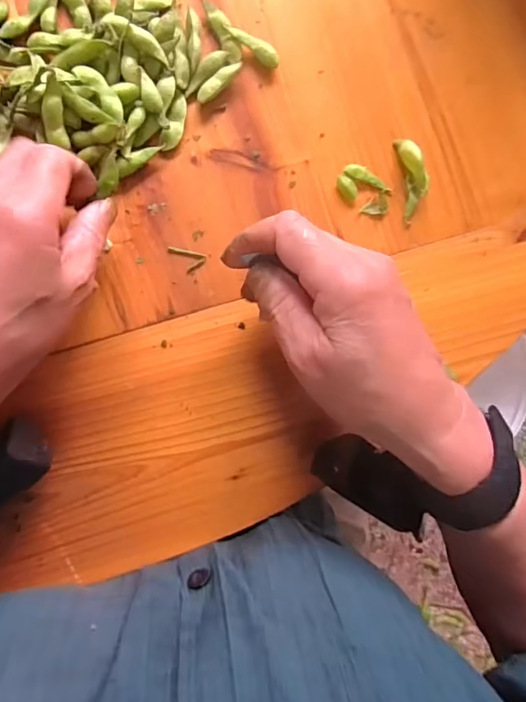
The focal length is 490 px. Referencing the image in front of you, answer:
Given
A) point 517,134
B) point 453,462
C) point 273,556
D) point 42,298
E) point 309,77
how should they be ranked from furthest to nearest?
point 517,134, point 309,77, point 273,556, point 453,462, point 42,298

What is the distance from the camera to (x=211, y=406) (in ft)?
1.017

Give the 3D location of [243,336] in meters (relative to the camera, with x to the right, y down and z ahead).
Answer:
(-0.013, -0.011, 0.308)

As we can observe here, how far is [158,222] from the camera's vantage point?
294 mm

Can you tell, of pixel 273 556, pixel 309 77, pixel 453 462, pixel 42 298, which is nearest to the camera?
pixel 42 298

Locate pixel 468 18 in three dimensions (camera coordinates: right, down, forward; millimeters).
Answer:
(140, -228, 322)

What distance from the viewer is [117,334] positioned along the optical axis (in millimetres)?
293

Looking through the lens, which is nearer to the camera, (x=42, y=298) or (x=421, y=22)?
(x=42, y=298)

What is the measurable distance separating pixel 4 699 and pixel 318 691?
0.124m

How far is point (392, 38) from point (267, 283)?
206 millimetres

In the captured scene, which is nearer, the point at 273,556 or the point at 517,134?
the point at 273,556

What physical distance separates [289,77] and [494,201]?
0.525 feet

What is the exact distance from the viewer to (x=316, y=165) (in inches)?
12.17

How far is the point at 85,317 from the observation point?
0.950 feet

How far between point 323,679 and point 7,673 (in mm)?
130

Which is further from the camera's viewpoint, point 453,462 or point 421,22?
point 421,22

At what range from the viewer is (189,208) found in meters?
0.297

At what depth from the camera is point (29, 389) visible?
0.919 ft

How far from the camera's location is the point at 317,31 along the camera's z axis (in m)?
0.303

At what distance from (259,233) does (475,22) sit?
0.238 metres

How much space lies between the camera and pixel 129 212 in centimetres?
29.0

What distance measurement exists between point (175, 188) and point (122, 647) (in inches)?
9.50

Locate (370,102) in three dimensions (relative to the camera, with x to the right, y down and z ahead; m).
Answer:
(0.070, -0.165, 0.313)
